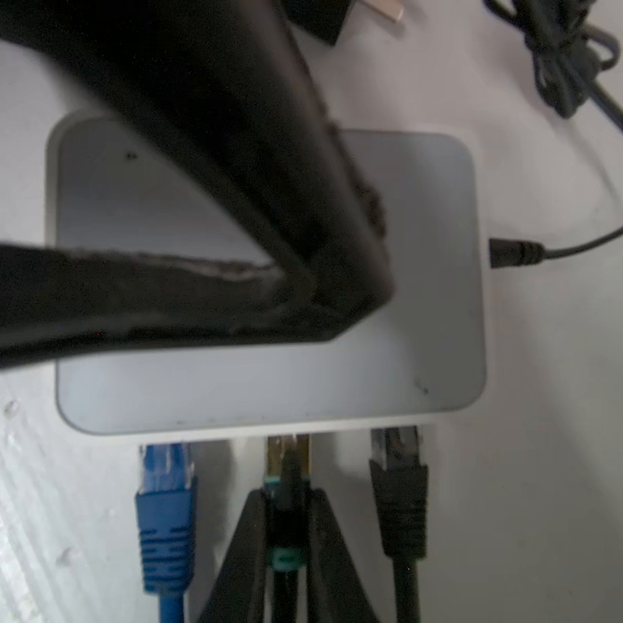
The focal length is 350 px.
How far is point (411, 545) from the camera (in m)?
0.088
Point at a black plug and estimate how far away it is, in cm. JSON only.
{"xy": [286, 474], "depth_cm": 8.7}
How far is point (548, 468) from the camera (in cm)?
11.5
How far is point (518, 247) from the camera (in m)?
0.115
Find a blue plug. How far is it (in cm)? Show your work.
Pixel: (165, 513)
Endpoints: (138, 532), (194, 534)
Size in pixels = √((194 - 138)² + (534 - 532)²) = 56 px
Physical size ≈ 1.3 cm
Distance from the camera = focal length · physical size / size in pixels = 350 · 1.3 / 56 = 8.1 cm
